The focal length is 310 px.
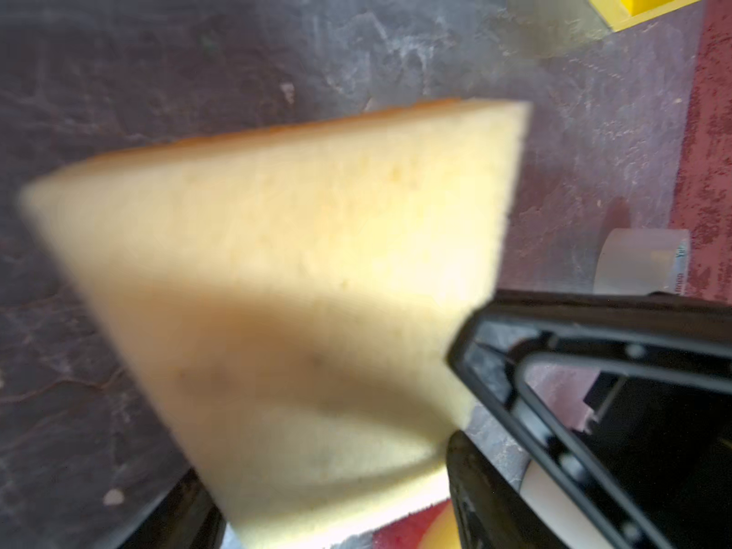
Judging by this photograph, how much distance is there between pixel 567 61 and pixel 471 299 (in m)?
0.227

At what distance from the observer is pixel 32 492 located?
0.226ft

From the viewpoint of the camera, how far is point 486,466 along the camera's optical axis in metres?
0.080

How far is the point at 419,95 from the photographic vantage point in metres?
0.135

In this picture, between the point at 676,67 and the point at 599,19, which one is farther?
the point at 676,67

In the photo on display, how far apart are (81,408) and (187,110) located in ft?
0.257

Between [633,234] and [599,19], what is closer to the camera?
[599,19]

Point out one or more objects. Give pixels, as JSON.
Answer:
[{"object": "clear tape roll", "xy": [641, 261]}, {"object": "tan sponge", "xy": [284, 261]}]

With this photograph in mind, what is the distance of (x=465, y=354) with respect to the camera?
71 millimetres

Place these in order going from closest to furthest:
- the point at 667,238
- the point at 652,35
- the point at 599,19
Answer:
the point at 599,19, the point at 667,238, the point at 652,35

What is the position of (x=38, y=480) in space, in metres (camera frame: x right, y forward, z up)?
(-0.081, 0.069, -0.048)

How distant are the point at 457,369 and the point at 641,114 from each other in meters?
0.392

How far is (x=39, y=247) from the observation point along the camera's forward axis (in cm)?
6.5

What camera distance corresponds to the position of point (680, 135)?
1.417 feet

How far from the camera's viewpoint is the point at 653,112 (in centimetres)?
35.2

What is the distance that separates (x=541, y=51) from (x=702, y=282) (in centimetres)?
49.8

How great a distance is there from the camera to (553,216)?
23.3cm

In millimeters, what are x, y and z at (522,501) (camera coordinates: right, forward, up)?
(33, 70, -46)
